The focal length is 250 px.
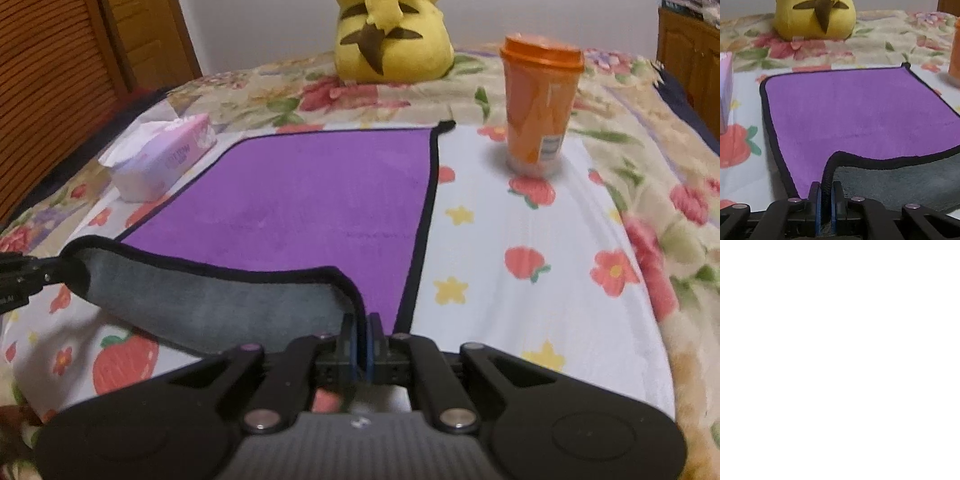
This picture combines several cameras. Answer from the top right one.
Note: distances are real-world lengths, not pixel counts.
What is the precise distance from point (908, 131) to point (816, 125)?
0.121 m

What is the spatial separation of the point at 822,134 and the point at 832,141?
17mm

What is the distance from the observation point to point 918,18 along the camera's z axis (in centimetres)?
99.9

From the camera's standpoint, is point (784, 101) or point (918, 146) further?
point (784, 101)

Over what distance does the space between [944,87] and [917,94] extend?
3.55 inches

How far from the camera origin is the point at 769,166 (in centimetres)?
25.6

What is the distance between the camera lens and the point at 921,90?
43.3 cm

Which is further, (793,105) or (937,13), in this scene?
(937,13)

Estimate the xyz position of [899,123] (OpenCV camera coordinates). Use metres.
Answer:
(0.081, 0.005, 0.340)

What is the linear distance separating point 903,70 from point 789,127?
0.957 feet

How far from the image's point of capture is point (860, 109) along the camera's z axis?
0.363 m

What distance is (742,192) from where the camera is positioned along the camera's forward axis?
8.81 inches

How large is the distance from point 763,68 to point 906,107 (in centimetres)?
31.0

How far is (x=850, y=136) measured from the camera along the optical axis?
1.010 ft

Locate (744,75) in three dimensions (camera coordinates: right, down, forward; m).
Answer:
(-0.176, -0.083, 0.437)

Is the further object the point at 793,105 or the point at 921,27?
the point at 921,27

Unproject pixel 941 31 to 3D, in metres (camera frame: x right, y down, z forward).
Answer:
(0.417, -0.365, 0.932)

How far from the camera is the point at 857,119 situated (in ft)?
1.115

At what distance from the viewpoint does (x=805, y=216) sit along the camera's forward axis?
0.310ft

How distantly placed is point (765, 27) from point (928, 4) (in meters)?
1.569

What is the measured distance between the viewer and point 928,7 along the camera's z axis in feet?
6.009

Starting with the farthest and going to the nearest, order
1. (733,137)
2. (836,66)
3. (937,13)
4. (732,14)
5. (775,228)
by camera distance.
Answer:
(732,14), (937,13), (836,66), (733,137), (775,228)

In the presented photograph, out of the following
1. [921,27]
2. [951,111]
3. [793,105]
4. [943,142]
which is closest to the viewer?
[943,142]
